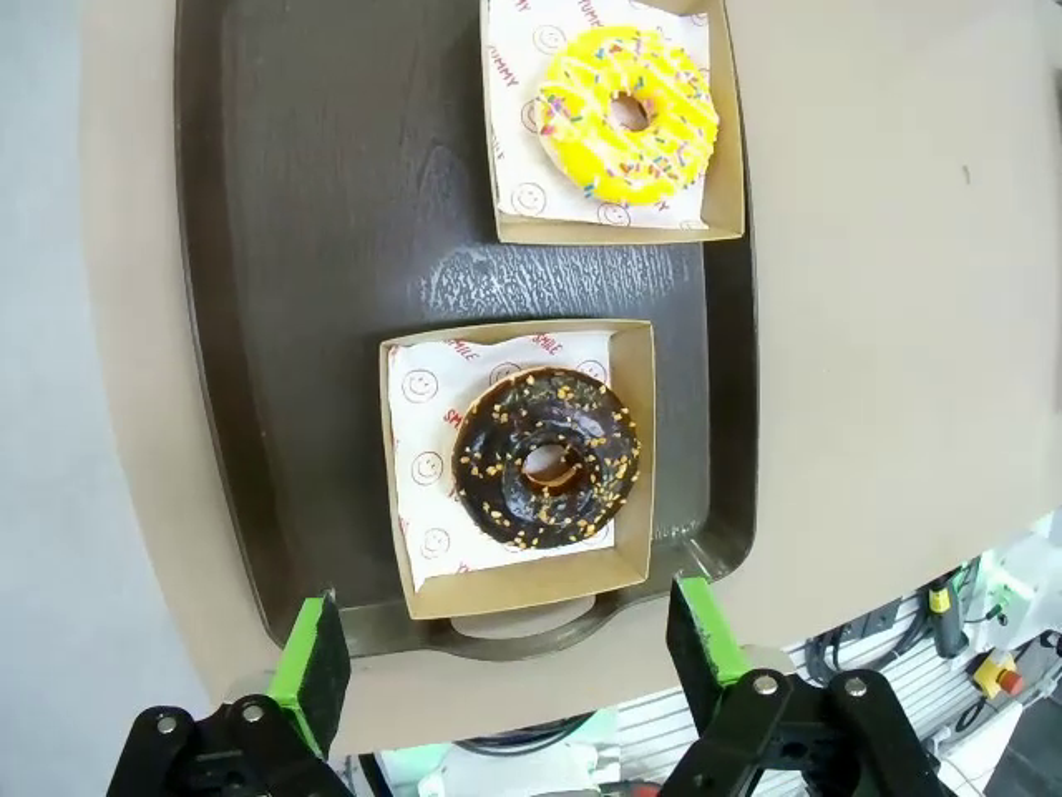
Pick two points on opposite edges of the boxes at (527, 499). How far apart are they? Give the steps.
Actual size ~ 14.7 cm
Opposite edges: (513, 323), (536, 606)
Size in pixels = sqrt((536 - 513)**2 + (606 - 323)**2) = 284 px
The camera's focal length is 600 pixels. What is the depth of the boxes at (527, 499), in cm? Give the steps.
Depth = focal length * actual size / size in pixels = 600 * 14.7 / 284 = 31.1 cm
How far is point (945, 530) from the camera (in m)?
0.439
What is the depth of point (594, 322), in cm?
28.7
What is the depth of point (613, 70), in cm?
25.2
